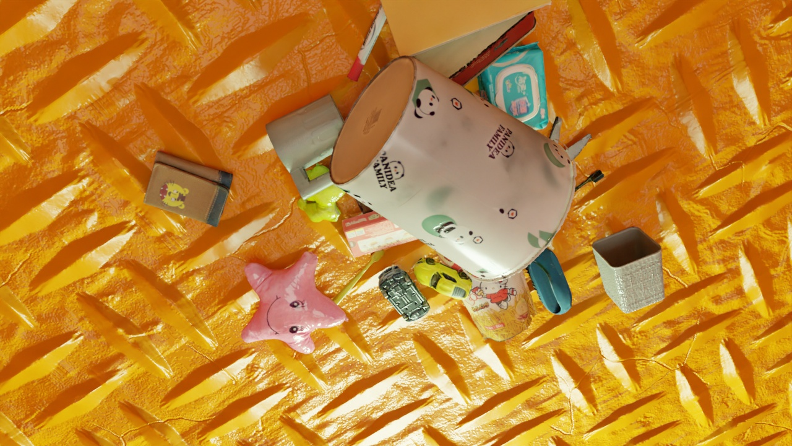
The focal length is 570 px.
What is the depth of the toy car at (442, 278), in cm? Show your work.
Opposite edges: (413, 265), (470, 290)
Actual span across the line of sight: about 10.5 cm
Span in the image = sqrt((470 - 413)^2 + (290 - 265)^2) = 62 px
Distance from the camera = focal length * actual span / span in the image = 570 * 10.5 / 62 = 96.5 cm
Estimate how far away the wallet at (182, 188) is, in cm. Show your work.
Opposite edges: (150, 176), (226, 201)
Actual span across the line of sight: about 12.0 cm
Span in the image = sqrt((226 - 150)^2 + (201 - 176)^2) = 80 px
Distance from the camera = focal length * actual span / span in the image = 570 * 12.0 / 80 = 85.5 cm
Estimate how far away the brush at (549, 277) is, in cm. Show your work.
Opposite edges: (539, 254), (563, 313)
Actual span across the line of sight: about 11.1 cm
Span in the image = sqrt((563 - 539)^2 + (313 - 254)^2) = 64 px
Distance from the camera = focal length * actual span / span in the image = 570 * 11.1 / 64 = 98.9 cm
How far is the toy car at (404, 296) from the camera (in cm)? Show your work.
Opposite edges: (384, 269), (420, 318)
Actual span across the line of sight: about 10.5 cm
Span in the image = sqrt((420 - 384)^2 + (318 - 269)^2) = 61 px
Distance from the camera = focal length * actual span / span in the image = 570 * 10.5 / 61 = 98.1 cm
